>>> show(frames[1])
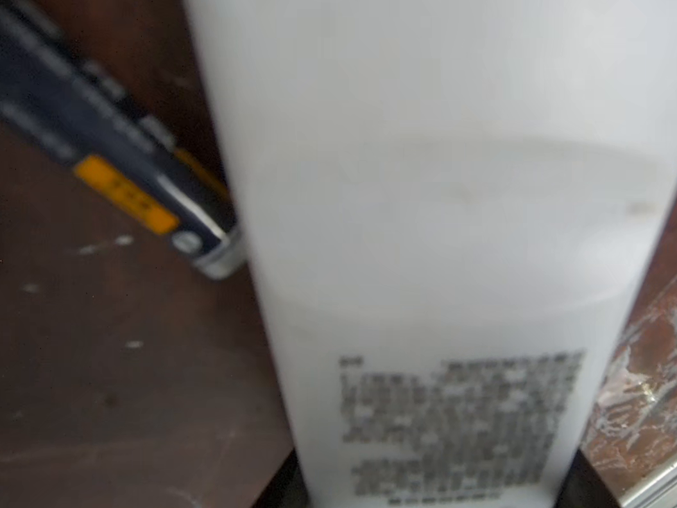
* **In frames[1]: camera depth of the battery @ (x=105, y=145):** 5.0 cm.
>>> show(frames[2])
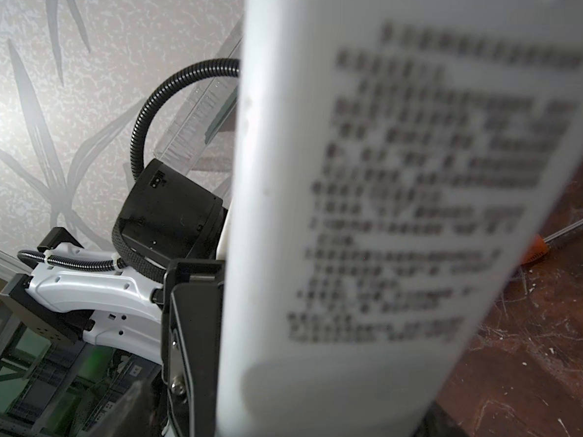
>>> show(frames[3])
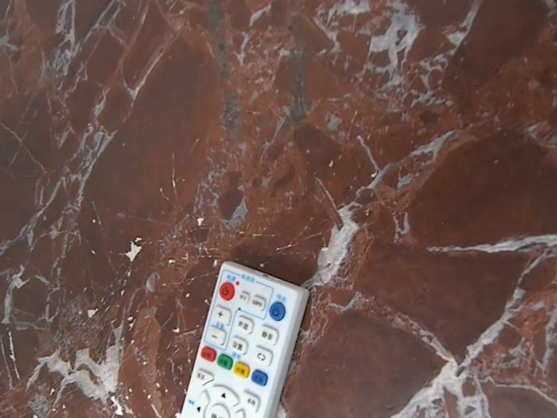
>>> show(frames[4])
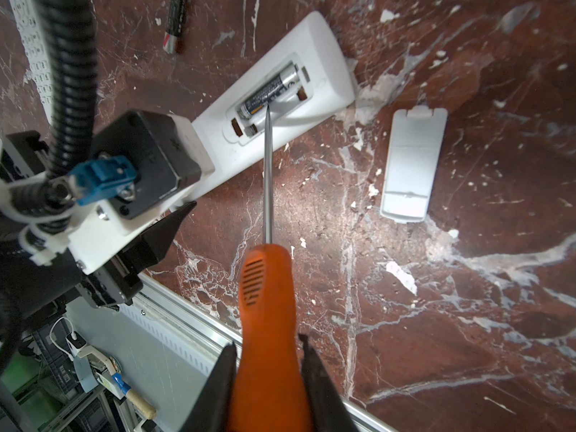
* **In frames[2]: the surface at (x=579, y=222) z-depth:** 35.7 cm.
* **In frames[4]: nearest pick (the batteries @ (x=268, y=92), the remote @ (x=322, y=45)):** The remote.
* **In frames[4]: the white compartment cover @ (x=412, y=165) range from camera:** 14.8 cm.
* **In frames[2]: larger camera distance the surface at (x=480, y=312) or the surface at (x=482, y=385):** The surface at (x=482, y=385).
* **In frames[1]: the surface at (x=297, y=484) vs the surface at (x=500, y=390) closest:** The surface at (x=500, y=390).
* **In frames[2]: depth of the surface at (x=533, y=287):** 36.0 cm.
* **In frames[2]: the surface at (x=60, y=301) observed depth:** 34.8 cm.
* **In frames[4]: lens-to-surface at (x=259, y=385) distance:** 6.5 cm.
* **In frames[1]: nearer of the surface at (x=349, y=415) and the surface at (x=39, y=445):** The surface at (x=349, y=415).
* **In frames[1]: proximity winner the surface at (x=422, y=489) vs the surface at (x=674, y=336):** The surface at (x=422, y=489).
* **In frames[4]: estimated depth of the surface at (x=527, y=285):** 14.8 cm.
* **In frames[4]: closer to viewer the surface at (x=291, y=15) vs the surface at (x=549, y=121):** The surface at (x=549, y=121).
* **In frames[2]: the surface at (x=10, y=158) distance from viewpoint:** 62.8 cm.
